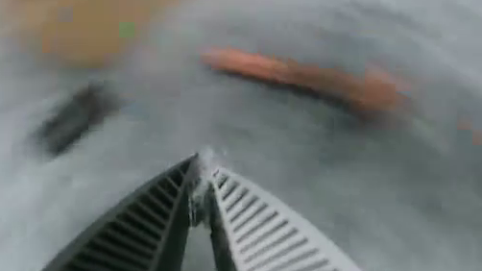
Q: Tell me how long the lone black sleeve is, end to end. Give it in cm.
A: 4.6 centimeters
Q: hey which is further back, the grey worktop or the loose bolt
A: The loose bolt
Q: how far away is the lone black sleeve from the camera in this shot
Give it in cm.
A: 20.8 centimeters
